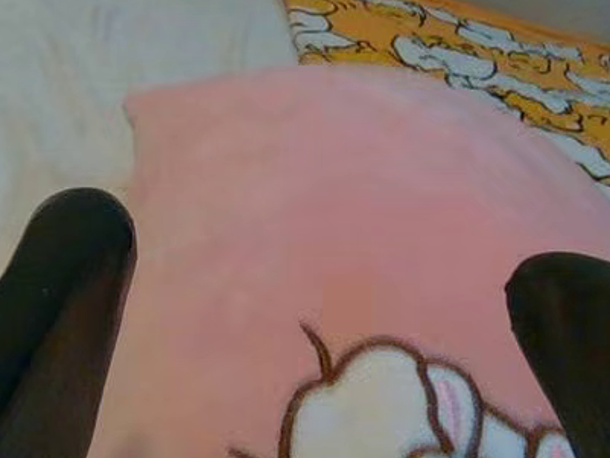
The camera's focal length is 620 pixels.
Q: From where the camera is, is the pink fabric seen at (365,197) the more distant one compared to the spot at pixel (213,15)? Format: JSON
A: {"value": false}
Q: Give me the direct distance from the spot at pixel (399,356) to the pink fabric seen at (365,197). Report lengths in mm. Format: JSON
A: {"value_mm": 72}
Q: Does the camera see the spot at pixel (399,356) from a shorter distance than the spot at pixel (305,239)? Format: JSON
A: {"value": true}
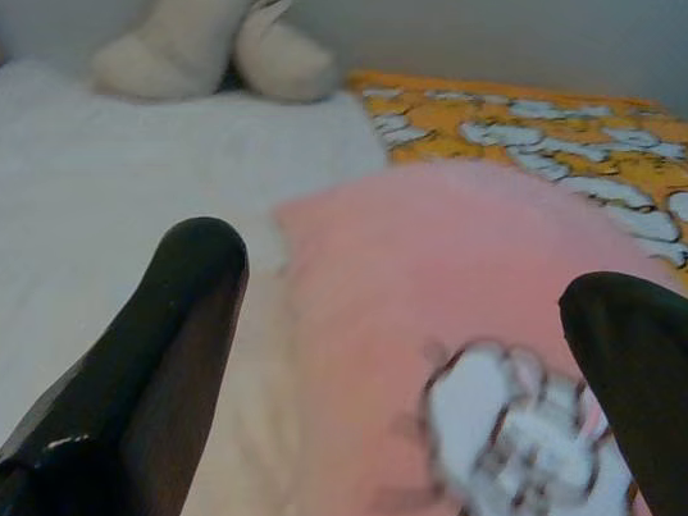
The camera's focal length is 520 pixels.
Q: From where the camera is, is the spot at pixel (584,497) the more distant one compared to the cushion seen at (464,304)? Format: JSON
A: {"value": false}
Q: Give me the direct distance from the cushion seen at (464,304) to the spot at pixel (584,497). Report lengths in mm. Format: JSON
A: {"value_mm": 93}
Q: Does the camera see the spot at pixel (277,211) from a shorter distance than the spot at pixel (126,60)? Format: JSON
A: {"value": true}
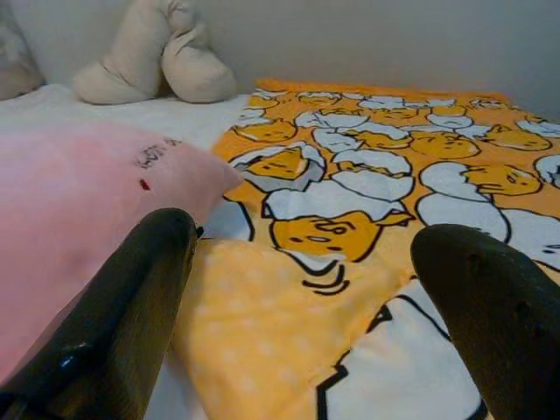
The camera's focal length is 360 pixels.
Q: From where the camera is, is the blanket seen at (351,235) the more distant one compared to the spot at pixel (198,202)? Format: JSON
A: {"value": true}
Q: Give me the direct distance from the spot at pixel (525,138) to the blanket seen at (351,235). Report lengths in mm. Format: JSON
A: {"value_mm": 595}
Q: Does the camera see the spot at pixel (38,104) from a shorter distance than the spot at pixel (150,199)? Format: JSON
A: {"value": false}
